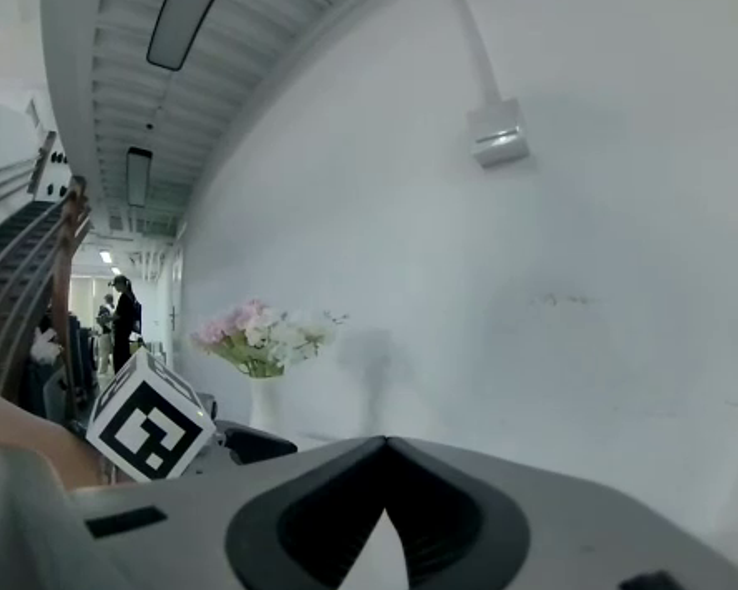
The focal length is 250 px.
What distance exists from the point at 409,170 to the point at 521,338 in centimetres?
38.4

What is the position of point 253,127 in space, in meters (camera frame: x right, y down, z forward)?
(-0.654, -0.947, 1.221)

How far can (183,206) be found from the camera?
282.4 centimetres

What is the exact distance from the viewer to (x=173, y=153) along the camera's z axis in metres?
1.954

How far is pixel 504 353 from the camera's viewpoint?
1.121 feet

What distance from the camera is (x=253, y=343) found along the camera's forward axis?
12.76 inches

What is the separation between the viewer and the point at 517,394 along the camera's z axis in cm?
32.0

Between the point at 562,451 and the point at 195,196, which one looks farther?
the point at 195,196

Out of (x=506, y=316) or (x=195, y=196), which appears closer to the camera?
(x=506, y=316)

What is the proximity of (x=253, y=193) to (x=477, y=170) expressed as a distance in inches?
39.80

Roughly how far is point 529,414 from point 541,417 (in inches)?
0.71

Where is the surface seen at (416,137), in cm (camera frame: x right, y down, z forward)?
(9.5, -33.4, 47.9)

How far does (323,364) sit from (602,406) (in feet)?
1.940

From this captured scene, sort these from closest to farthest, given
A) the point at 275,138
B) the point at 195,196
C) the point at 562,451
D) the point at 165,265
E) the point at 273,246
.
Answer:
the point at 562,451 < the point at 273,246 < the point at 275,138 < the point at 195,196 < the point at 165,265

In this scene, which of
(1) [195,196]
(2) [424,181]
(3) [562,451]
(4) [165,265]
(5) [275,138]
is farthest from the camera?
(4) [165,265]

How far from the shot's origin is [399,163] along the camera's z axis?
0.504 m

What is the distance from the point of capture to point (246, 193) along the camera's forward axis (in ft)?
3.718

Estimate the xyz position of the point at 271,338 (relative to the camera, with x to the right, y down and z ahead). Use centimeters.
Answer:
(-13.2, 5.7, 32.5)

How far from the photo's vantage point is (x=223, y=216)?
1382 mm

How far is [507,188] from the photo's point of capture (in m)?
0.352

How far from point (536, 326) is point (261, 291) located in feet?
2.914

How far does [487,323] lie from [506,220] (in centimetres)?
16.5

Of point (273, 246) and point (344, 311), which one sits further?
point (273, 246)
